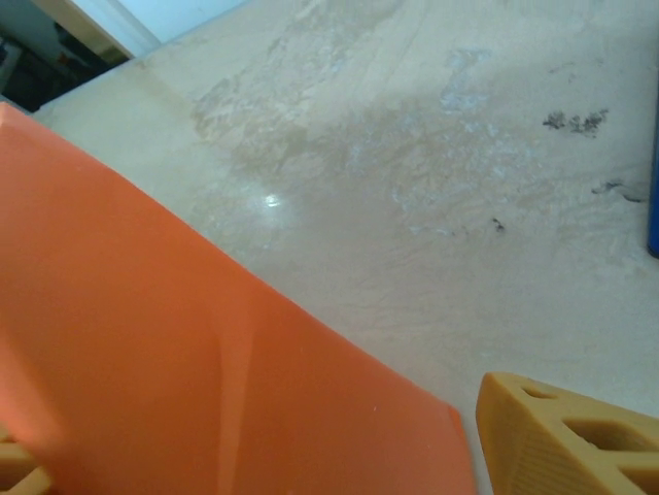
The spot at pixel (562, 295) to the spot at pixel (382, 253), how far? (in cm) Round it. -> around 10 centimeters
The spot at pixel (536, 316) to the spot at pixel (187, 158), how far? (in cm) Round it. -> around 34 centimeters
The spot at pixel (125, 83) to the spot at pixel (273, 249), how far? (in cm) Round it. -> around 42 centimeters
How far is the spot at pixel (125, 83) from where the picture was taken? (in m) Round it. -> around 0.56 meters
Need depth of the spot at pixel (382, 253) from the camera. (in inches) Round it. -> around 10 inches
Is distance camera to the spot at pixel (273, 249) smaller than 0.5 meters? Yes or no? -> yes
